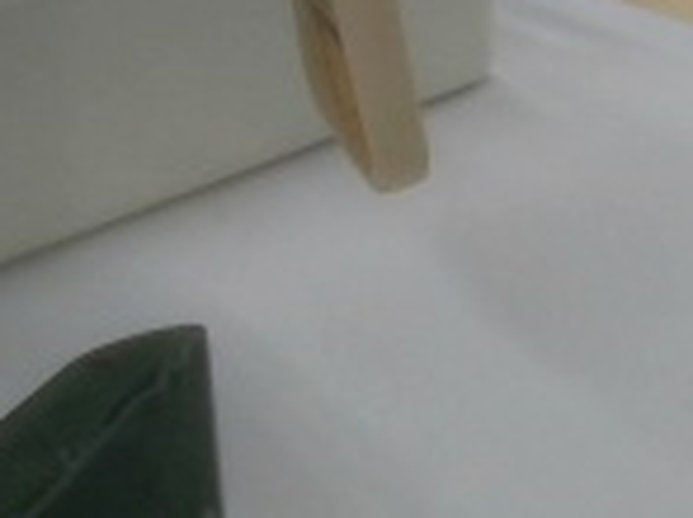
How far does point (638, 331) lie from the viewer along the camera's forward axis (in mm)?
310

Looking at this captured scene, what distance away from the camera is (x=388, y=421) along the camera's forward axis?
29.5 centimetres

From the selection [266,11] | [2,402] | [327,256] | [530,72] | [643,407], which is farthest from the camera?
[530,72]

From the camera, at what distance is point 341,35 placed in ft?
0.616

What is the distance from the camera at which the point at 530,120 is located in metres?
0.436

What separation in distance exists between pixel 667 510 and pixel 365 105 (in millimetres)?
133

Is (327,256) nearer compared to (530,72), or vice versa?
(327,256)

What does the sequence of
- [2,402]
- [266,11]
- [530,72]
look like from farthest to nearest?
[530,72] > [266,11] > [2,402]

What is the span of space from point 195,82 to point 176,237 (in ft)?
0.188

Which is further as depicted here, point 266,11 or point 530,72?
point 530,72

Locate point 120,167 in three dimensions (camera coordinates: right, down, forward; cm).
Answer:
(-7.9, -3.3, 39.5)

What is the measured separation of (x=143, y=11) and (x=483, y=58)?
0.154 meters

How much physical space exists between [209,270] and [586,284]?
132 mm

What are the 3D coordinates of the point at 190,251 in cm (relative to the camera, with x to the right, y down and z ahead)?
(-5.4, -0.2, 38.6)

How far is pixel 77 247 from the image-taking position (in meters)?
0.398

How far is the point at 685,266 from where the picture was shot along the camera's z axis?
336 mm

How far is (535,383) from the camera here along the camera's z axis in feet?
0.980

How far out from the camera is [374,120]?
195 millimetres

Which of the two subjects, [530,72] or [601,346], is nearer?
[601,346]

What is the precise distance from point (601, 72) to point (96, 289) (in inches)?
9.61

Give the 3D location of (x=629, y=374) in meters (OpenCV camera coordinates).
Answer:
(0.085, 0.034, 0.296)

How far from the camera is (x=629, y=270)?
0.337 meters

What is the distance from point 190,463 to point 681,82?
406 mm
